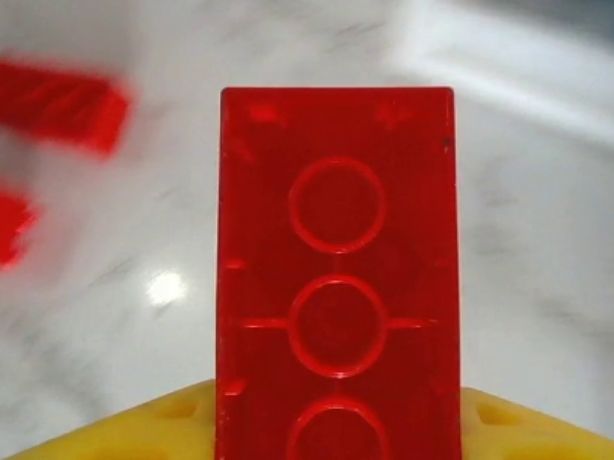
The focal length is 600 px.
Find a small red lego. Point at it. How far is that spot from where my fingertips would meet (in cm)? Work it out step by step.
Where the fingertips would meet: pixel (338, 419), depth ≈ 9.3 cm
Small red lego: pixel (74, 109), depth ≈ 24.5 cm
Forward = object depth - fingertip depth = 24.5 - 9.3 = 15.2 cm
Right of the fingertips ≈ -10.8 cm
Down from the fingertips ≈ -7.0 cm
Straight-line distance = √(forward² + right² + down²) = √(15.2² + (-10.8)² + (-7.0)²) = 19.9 cm
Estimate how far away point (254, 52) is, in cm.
26.1
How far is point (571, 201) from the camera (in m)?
0.215
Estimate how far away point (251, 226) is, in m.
0.074
